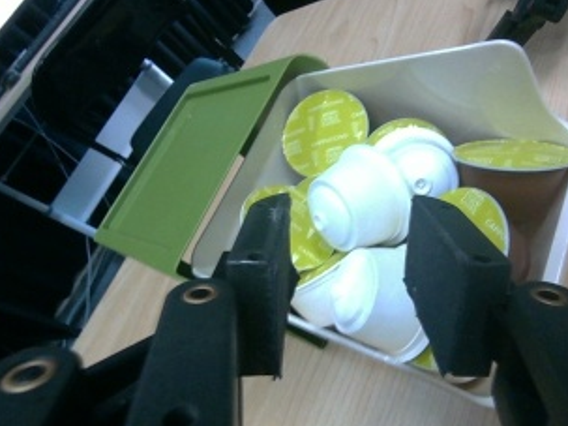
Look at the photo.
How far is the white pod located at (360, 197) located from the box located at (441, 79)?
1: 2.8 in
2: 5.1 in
1
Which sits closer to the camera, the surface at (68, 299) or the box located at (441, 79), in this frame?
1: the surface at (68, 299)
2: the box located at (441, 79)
2
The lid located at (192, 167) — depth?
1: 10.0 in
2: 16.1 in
1
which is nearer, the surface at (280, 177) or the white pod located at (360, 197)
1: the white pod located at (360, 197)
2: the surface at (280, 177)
1
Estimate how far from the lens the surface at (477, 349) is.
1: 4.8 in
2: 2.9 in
2
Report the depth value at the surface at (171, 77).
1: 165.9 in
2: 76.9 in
2
